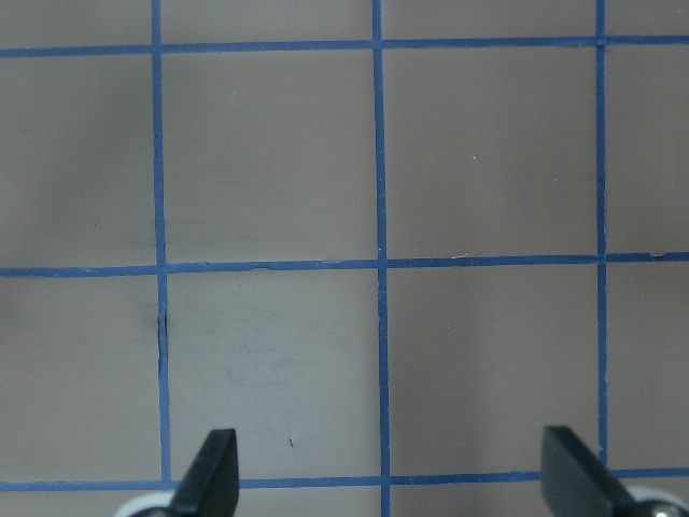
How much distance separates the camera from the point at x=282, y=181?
21.3in
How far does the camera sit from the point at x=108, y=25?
21.2in
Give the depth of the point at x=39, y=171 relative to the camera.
21.2in
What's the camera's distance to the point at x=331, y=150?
21.3in
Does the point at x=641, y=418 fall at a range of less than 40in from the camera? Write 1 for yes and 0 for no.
1
